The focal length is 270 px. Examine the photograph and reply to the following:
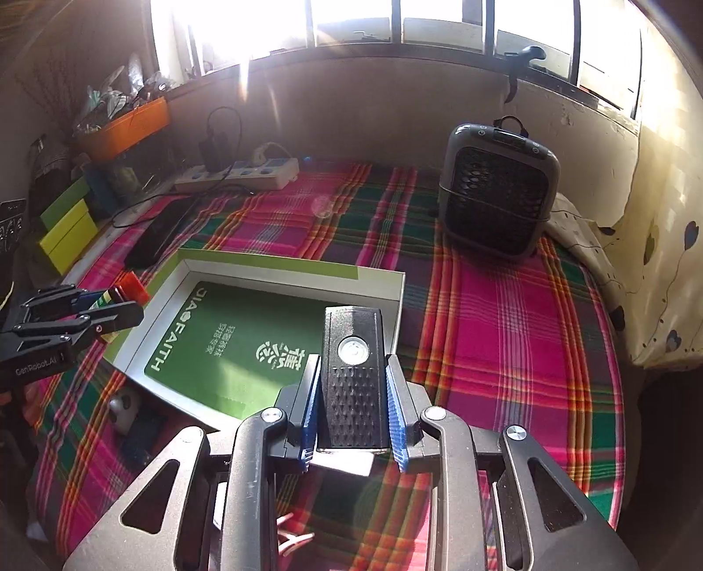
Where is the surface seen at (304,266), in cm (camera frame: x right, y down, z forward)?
(-3.8, -2.4, 22.2)

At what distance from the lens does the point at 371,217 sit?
12.52 inches

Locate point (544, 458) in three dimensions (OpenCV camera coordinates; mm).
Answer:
(53, 45, 49)

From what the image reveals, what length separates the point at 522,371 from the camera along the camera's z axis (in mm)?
179

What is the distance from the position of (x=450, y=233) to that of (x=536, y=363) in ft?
0.521

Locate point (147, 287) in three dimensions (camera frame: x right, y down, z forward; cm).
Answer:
(-20.0, -0.7, 21.3)

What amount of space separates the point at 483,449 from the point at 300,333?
0.560 ft

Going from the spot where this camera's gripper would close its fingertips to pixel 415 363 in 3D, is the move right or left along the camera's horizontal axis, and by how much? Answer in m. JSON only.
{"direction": "right", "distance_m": 0.048}

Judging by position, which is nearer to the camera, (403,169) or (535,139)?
(535,139)

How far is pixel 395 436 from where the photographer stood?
3.13 inches

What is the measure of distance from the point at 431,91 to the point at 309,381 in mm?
410

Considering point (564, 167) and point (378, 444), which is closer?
point (378, 444)

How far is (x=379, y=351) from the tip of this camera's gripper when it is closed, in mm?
26

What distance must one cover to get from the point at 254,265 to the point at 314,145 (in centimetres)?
30.5

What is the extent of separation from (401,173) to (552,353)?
1.105 feet

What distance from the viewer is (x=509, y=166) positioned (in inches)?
7.47

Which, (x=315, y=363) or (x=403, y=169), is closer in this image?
(x=315, y=363)

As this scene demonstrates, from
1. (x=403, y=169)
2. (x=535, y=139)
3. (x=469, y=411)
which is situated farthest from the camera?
(x=403, y=169)

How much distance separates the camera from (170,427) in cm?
16.1

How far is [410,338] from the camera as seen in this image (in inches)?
8.19

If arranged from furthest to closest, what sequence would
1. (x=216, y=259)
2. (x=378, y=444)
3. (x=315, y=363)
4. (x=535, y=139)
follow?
(x=535, y=139) → (x=216, y=259) → (x=315, y=363) → (x=378, y=444)

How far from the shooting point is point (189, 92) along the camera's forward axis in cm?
38.3

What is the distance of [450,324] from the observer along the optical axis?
0.695 feet

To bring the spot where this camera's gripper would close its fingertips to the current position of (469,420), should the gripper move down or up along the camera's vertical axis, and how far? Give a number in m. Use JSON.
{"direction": "down", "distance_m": 0.051}

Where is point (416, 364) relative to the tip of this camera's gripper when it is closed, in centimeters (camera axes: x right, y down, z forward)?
(4.8, 1.5, 6.3)

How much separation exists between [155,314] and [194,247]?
111mm

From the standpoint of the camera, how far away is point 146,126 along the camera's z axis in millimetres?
372
